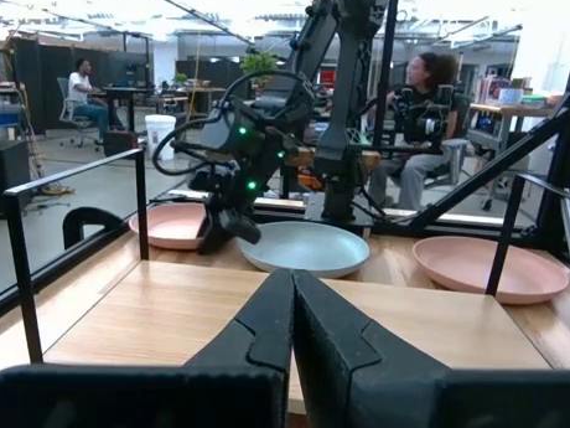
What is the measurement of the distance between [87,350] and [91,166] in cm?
15.8

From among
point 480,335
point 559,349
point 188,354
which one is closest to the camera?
point 188,354

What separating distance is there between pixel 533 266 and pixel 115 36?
482.5 cm

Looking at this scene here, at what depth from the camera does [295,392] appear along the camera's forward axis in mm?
291

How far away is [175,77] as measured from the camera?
4403mm

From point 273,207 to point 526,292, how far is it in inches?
18.46

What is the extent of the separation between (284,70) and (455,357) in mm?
456

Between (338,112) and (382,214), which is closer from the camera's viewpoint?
(338,112)

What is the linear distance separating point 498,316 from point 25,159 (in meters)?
4.133

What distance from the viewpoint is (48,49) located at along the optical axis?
4277 millimetres

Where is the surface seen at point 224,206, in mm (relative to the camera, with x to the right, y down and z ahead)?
(-90, -11, 591)

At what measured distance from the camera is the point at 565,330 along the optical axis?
1.582ft

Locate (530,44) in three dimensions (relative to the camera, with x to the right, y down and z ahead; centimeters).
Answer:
(225.9, -156.5, 383.9)

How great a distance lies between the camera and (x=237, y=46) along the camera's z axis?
4.155m

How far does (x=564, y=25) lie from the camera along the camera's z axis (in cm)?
374.5

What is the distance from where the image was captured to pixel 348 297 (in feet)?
1.399

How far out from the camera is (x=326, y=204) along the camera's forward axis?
2.532 ft

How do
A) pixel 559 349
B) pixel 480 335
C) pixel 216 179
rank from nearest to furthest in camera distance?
pixel 480 335
pixel 559 349
pixel 216 179

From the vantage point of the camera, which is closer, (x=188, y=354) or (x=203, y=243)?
(x=188, y=354)

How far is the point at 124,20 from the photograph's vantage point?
426.1 centimetres

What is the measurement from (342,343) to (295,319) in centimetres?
2.1

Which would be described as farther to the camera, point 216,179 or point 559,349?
point 216,179

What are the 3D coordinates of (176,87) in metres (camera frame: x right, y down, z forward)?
(-1.220, -1.418, 4.438)
